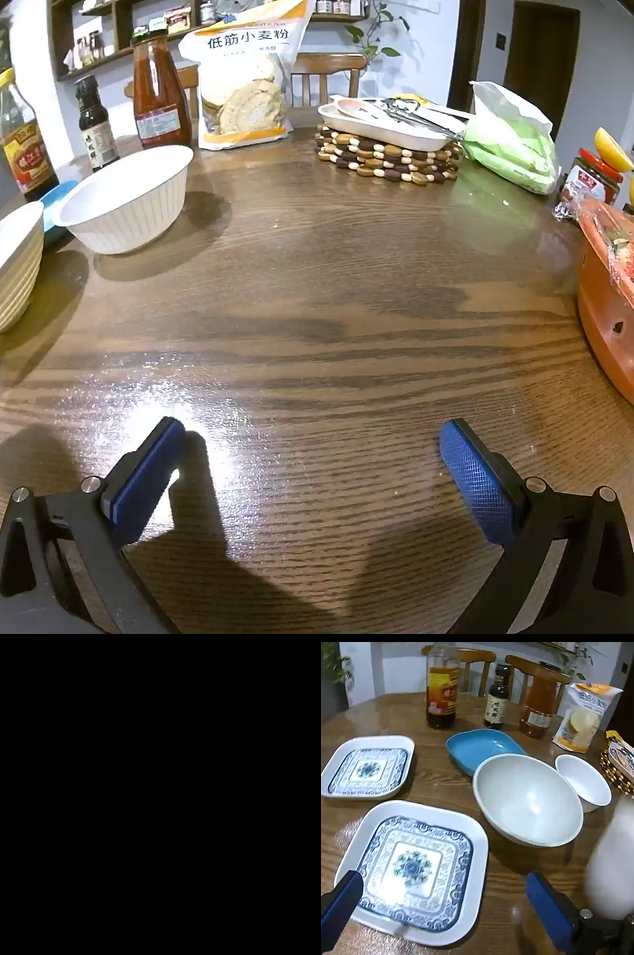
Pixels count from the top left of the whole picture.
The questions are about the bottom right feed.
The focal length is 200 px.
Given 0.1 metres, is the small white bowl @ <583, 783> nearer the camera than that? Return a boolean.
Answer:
False
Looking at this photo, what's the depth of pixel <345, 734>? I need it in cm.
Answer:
Maybe 34.6 centimetres.
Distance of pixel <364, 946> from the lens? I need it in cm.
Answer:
The depth is 12.2 centimetres.
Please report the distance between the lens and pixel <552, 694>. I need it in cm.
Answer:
Somewhere near 36.5 centimetres.
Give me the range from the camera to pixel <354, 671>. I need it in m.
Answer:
Roughly 0.898 metres.
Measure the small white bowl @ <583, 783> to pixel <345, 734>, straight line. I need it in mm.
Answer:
Approximately 507 millimetres.
